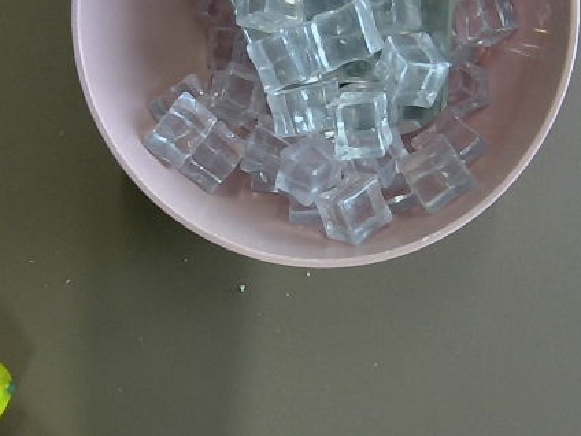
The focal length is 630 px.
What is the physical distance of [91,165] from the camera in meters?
0.36

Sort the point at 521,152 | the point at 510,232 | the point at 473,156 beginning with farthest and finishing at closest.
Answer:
the point at 510,232 > the point at 473,156 > the point at 521,152

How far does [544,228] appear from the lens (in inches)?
13.66

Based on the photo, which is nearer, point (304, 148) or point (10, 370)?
point (304, 148)

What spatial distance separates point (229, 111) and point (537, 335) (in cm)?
20.8

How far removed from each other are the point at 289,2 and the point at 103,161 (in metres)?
0.15

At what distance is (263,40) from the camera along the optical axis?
0.26 m

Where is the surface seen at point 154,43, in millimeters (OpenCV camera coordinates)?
(-67, -86, 307)

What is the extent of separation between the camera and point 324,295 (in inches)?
14.05

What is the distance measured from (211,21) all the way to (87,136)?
98mm

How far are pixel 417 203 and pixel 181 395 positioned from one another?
0.598 ft

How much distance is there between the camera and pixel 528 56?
27.6 cm

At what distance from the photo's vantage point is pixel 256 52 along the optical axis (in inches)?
10.39

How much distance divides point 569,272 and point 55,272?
28.7cm

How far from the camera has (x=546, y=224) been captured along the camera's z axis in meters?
0.35

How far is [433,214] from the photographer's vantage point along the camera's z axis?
10.72 inches

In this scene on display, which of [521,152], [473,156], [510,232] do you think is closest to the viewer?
[521,152]

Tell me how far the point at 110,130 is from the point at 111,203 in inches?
4.27

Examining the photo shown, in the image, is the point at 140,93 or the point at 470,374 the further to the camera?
the point at 470,374

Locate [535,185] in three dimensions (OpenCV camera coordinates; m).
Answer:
(0.133, -0.018, 0.345)

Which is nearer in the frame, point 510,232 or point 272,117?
point 272,117

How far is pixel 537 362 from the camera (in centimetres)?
35.4

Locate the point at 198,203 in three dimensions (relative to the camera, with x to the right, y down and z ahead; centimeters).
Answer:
(-4.1, -0.6, 27.9)
